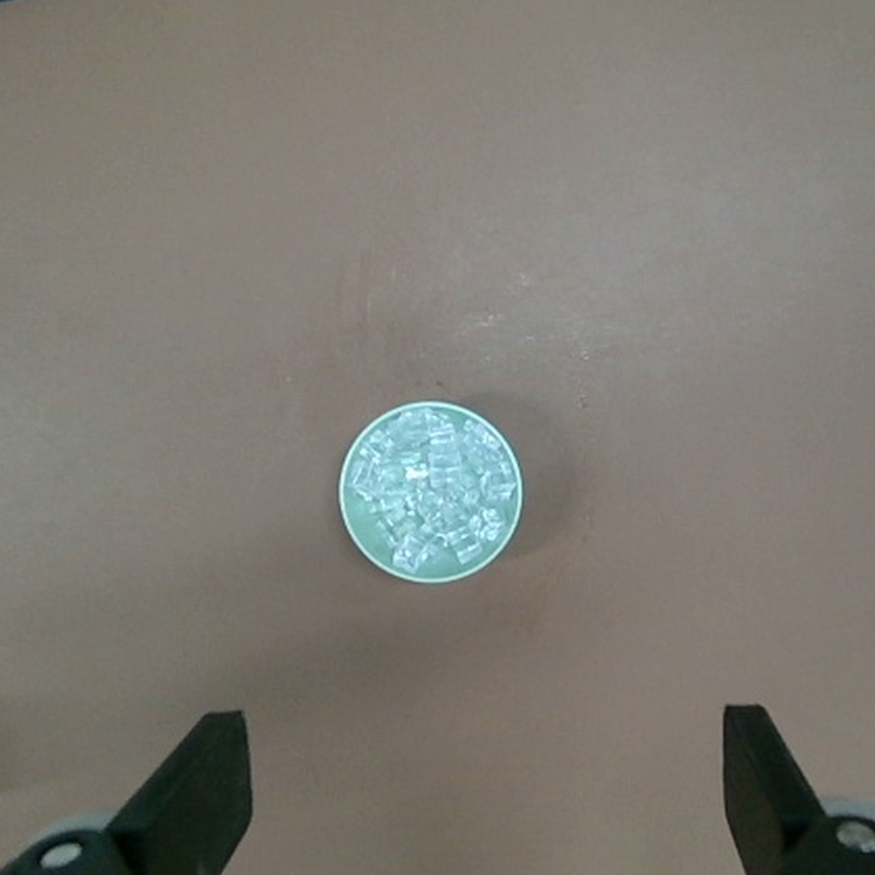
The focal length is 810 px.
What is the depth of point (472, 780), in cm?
66.4
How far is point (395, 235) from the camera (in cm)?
63.0
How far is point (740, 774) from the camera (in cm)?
13.6
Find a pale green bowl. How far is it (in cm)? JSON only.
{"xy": [358, 518], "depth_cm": 59.6}
